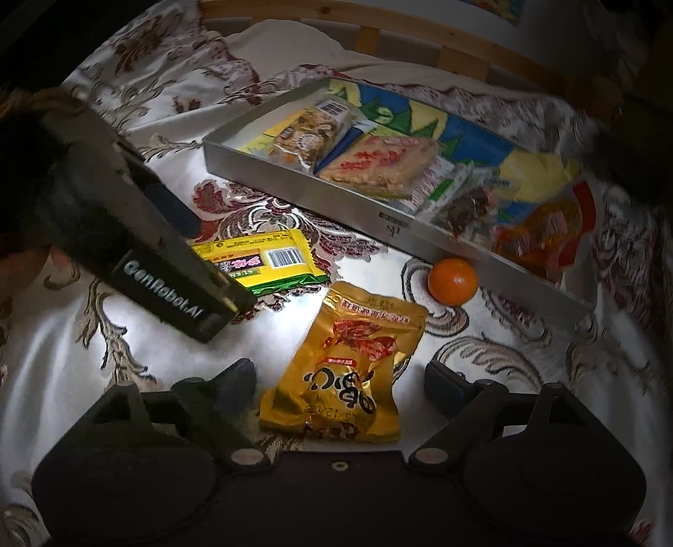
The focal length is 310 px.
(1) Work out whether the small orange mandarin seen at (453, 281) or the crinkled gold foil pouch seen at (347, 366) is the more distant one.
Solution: The small orange mandarin.
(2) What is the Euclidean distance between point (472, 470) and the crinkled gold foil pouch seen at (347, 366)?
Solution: 4 inches.
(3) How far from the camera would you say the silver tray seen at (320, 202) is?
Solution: 9 inches.
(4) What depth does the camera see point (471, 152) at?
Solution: 14 inches.
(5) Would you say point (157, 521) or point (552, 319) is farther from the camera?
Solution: Point (552, 319).
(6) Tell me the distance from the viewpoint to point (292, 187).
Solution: 9 inches.
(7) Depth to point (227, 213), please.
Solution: 9 inches.
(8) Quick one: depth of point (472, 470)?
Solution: 2 inches.
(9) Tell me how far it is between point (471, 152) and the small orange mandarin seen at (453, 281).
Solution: 10 inches.
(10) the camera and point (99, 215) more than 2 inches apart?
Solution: Yes.
